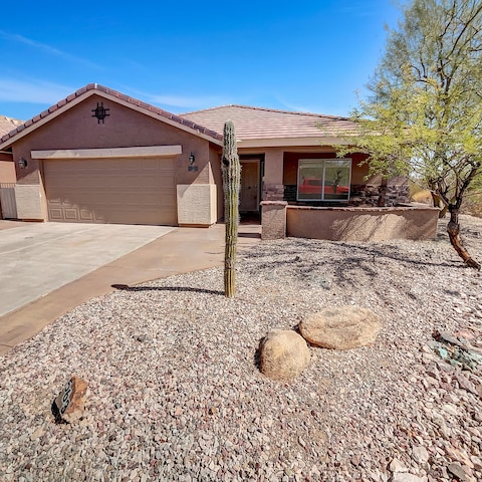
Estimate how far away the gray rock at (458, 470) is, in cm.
194.6
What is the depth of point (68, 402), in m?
2.338
